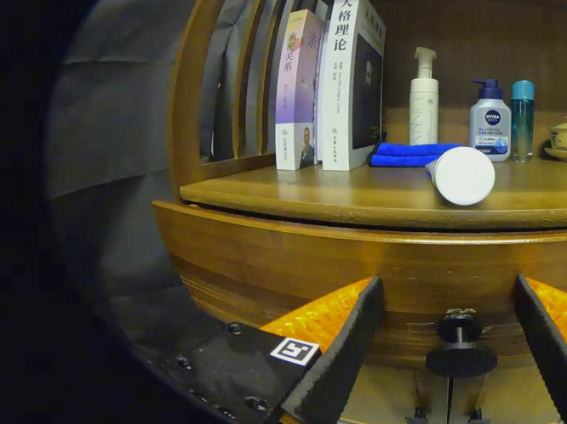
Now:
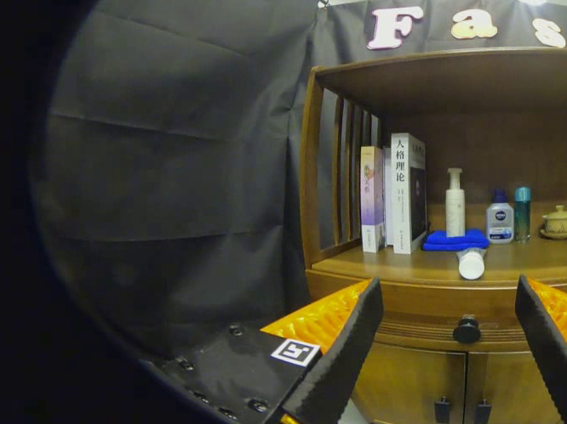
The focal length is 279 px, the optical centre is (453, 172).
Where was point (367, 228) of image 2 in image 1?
[283, 128]
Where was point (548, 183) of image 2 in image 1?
[551, 91]
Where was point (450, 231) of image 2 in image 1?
[416, 139]
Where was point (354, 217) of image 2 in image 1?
[269, 117]
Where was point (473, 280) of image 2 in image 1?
[463, 210]
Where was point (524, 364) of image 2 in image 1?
hidden
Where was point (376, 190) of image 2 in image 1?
[303, 71]
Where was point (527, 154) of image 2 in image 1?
[524, 51]
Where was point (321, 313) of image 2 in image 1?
on the gripper
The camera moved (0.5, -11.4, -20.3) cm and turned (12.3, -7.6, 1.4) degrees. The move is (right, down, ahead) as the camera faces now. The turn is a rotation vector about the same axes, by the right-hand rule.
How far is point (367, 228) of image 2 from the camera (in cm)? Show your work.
In image 1: (283, 128)
Lens distortion: too large to triangulate
Depth ≈ 51.2 cm
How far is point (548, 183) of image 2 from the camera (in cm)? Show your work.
In image 1: (551, 91)
Lens distortion: too large to triangulate
Depth ≈ 69.6 cm
